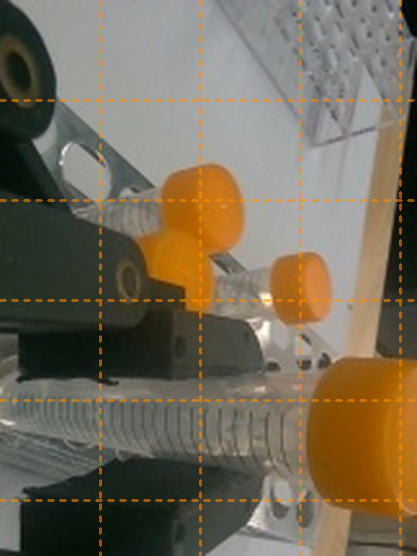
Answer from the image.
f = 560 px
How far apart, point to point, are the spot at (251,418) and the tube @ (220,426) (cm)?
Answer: 0.6 centimeters.
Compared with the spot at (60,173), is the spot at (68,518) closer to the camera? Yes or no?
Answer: Yes.
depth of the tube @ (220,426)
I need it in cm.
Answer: 8.1 centimeters.
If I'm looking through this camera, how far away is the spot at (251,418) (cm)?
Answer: 7.7 centimeters.
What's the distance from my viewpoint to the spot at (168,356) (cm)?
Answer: 7.6 centimeters.
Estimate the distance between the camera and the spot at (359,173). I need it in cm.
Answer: 52.6 centimeters.
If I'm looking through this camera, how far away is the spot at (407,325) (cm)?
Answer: 184.8 centimeters.
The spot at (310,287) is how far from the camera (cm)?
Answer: 16.5 centimeters.
